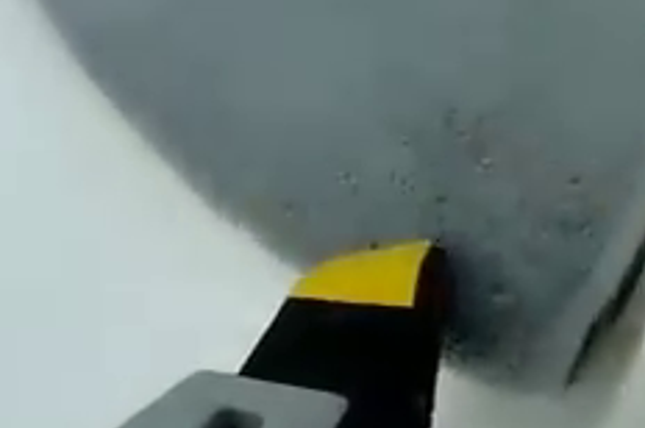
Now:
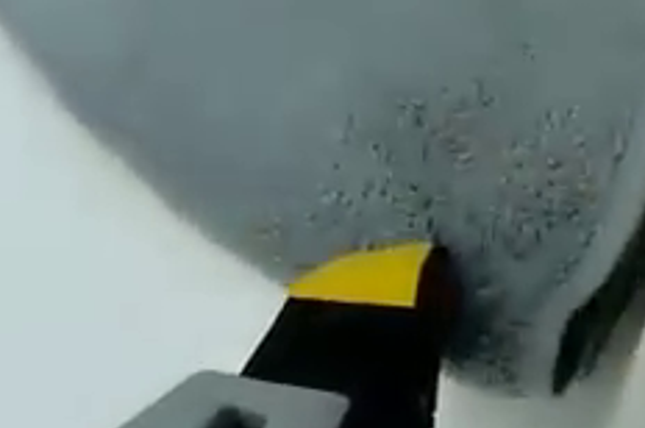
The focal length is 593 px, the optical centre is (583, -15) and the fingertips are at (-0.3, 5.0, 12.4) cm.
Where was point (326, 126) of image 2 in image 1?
[346, 119]
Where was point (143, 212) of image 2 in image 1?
[151, 180]
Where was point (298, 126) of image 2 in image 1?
[326, 118]
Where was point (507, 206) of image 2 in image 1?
[525, 213]
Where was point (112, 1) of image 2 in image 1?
out of view
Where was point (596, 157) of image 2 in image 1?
[612, 177]
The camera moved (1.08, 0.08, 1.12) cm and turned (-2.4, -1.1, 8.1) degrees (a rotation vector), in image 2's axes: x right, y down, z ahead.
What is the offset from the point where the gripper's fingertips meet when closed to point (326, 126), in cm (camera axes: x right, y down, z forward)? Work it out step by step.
In image 1: (346, 119)
Lens distortion: too large to triangulate
Depth by eye ~ 13.9 cm
Right of the camera ~ -6.6 cm
Down from the camera ~ 3.6 cm
From the fingertips = (right, down, depth) - fingertips = (-6.6, 3.6, 13.9) - (-0.3, 5.0, 12.4) = (-6.3, -1.4, 1.5) cm
Between the fingers? no
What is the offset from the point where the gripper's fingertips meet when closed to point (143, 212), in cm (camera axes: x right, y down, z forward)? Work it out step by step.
In image 1: (151, 180)
Lens distortion: too large to triangulate
Depth by eye ~ 13.7 cm
Right of the camera ~ -13.8 cm
Down from the camera ~ 7.1 cm
From the fingertips = (right, down, depth) - fingertips = (-13.8, 7.1, 13.7) - (-0.3, 5.0, 12.4) = (-13.5, 2.1, 1.3) cm
Between the fingers? no
